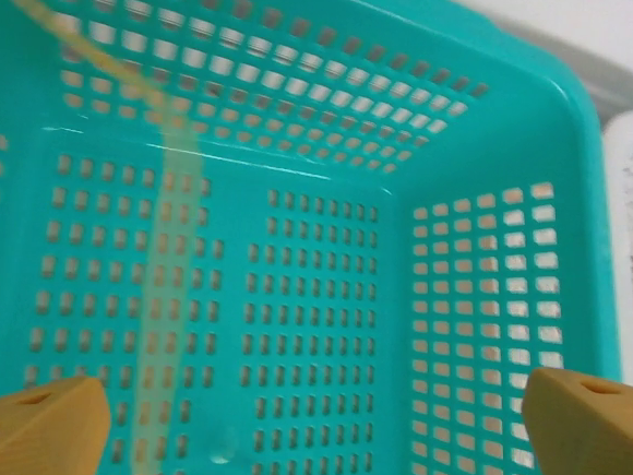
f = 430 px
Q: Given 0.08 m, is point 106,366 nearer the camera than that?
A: nope
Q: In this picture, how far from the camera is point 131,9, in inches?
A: about 5.5 in
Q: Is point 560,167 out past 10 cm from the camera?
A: yep
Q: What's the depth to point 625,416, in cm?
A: about 7.0 cm
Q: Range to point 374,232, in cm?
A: about 25.0 cm
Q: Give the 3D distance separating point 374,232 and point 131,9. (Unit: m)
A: about 0.164 m
